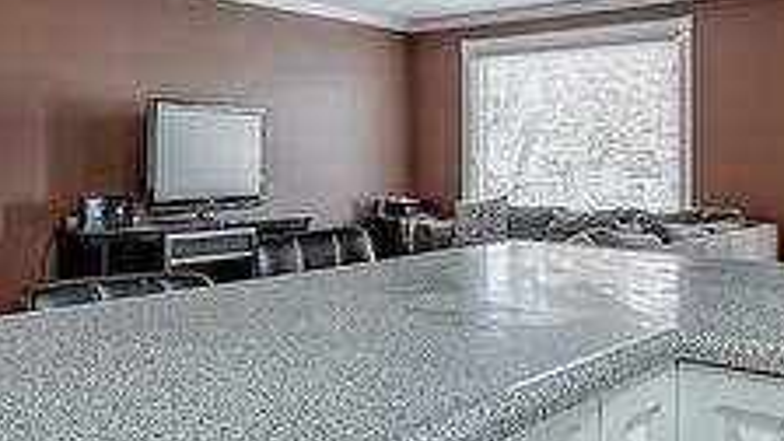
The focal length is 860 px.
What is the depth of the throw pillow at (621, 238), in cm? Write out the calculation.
Endpoints: (591, 241), (664, 243)
Real size ≈ 37.8 cm
Apparent size = √((664 − 591)² + (243 − 241)²) = 73 px
Distance = focal length × real size / apparent size = 860 × 37.8 / 73 = 445.3 cm
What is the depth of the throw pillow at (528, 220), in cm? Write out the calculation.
Endpoints: (506, 217), (555, 217)
Real size ≈ 34.6 cm
Apparent size = 555 − 506 = 49 px
Distance = focal length × real size / apparent size = 860 × 34.6 / 49 = 607.3 cm
